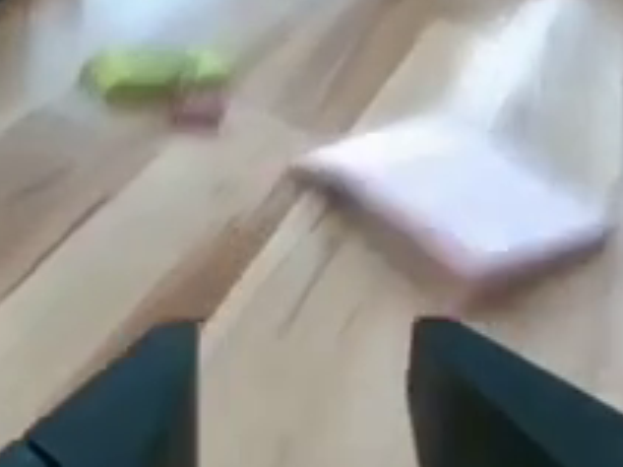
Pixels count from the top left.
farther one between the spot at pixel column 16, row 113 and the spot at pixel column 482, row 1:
The spot at pixel column 482, row 1
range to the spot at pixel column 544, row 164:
34.6 centimetres
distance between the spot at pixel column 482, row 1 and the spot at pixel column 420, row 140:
17.6 centimetres
